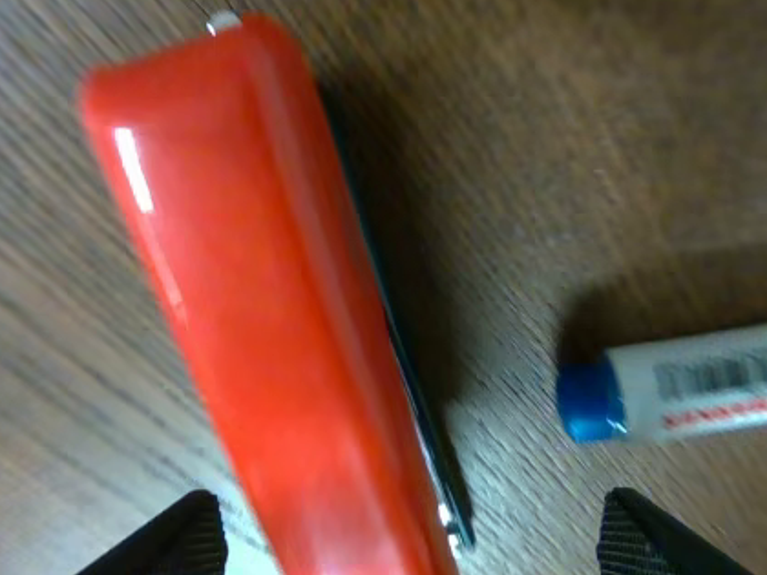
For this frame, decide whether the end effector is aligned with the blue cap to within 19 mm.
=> no
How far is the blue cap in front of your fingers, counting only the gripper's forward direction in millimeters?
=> 7
